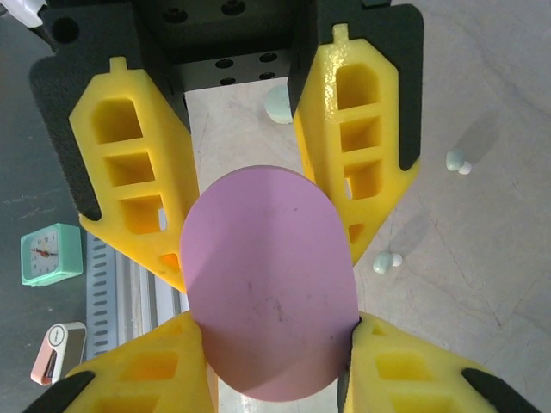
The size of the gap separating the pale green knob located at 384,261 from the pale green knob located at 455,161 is 0.095 m.
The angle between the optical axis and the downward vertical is 20 degrees.
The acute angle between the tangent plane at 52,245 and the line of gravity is 83 degrees.
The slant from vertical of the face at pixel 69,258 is 13 degrees.
